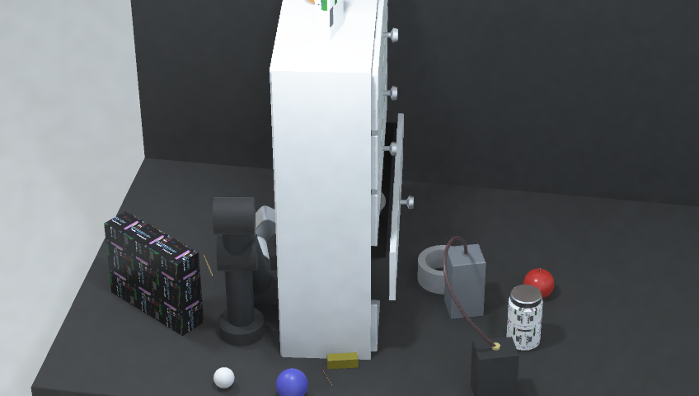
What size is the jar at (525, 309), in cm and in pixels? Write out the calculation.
True size ≈ 13.1 cm
Opposite edges: (522, 350), (527, 285)
Apparent size = √((527 - 522)² + (350 - 285)²) = 65 px
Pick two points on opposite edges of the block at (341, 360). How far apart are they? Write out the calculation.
True size ≈ 5.9 cm
Opposite edges: (327, 361), (357, 359)
Apparent size = √((357 - 327)² + (361 - 359)²) = 30 px
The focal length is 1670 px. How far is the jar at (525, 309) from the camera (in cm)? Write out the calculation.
Depth = focal length × true size / apparent size = 1670 × 13.1 / 65 = 336.6 cm
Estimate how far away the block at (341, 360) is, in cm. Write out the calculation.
Depth = focal length × true size / apparent size = 1670 × 5.9 / 30 = 328.4 cm
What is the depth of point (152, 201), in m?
3.744
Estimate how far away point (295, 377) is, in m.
3.152
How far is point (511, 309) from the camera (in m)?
3.260
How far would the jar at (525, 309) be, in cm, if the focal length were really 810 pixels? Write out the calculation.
Depth = focal length × true size / apparent size = 810 × 13.1 / 65 = 163.2 cm
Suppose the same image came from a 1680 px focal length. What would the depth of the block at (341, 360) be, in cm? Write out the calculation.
Depth = focal length × true size / apparent size = 1680 × 5.9 / 30 = 330.4 cm
